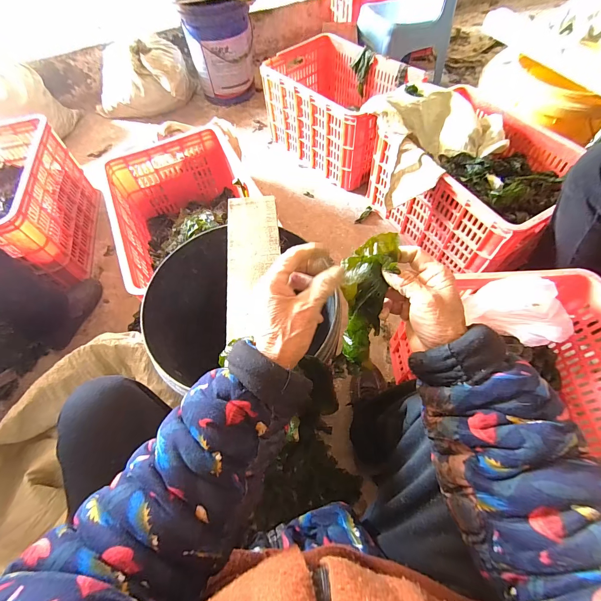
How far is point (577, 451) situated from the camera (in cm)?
24.4

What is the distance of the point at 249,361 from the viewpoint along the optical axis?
249 millimetres

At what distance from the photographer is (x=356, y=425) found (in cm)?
60.8

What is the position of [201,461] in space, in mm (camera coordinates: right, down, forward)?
(-76, 123, 230)

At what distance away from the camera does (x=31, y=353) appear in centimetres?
83.0

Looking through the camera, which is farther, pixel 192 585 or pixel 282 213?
pixel 282 213

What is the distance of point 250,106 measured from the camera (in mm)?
1484

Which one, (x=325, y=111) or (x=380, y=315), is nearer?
(x=380, y=315)

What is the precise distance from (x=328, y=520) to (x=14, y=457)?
0.589m

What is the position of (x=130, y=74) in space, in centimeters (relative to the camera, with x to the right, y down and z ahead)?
(-74.1, -98.5, 131.5)

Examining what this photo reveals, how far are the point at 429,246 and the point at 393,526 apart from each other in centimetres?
77.0

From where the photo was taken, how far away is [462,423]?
0.877 ft

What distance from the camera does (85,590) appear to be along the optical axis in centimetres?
17.7

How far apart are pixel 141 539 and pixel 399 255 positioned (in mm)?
318

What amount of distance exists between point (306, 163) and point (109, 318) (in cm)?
91.3

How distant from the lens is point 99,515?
227 millimetres

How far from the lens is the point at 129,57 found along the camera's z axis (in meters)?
1.293

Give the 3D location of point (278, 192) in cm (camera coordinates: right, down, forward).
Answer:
(-8.4, -41.4, 115.2)

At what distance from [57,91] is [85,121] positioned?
0.454ft

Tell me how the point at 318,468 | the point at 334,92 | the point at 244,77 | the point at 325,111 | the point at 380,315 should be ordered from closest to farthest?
the point at 380,315 → the point at 318,468 → the point at 325,111 → the point at 334,92 → the point at 244,77

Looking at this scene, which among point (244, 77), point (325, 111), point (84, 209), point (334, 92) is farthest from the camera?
point (244, 77)

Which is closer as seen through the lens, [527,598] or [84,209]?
[527,598]

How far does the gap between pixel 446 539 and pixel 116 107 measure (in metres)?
1.865
